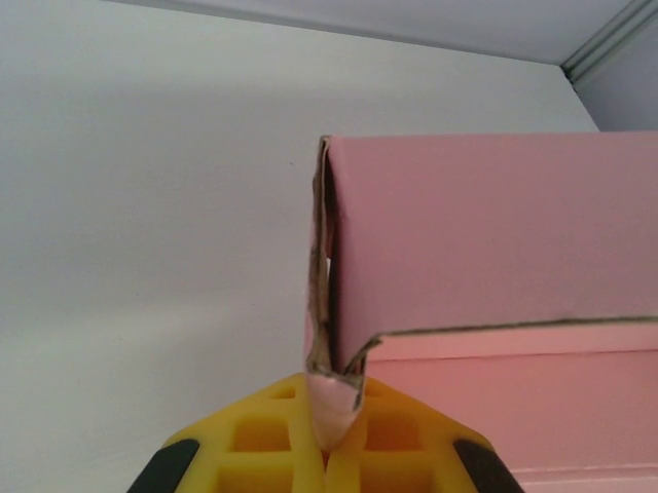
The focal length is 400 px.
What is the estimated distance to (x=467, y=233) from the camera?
0.069m

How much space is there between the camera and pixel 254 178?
32.4cm

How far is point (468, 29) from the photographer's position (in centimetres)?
55.6

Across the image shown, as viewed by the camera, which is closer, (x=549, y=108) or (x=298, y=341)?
(x=298, y=341)

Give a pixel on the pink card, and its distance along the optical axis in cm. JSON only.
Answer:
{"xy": [334, 406], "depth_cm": 5.5}

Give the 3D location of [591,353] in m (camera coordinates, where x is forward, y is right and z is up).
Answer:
(0.153, 0.102, -0.041)

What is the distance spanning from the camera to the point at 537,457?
0.137 meters

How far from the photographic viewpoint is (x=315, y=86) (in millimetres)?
400

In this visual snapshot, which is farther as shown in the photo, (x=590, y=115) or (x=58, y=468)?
(x=590, y=115)

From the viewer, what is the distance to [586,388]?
0.488 ft

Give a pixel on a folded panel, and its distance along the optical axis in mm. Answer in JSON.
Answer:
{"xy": [483, 231], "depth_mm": 69}

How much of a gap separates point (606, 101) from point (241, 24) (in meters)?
0.612

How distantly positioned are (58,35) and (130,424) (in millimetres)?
290

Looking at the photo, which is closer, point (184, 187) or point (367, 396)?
point (367, 396)

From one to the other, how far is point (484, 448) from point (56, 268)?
10.13 inches

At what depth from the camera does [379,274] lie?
62 mm

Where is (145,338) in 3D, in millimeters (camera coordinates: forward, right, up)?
(243, -109, -56)

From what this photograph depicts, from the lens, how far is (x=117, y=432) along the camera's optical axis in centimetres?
21.7

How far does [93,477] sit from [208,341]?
0.294 ft
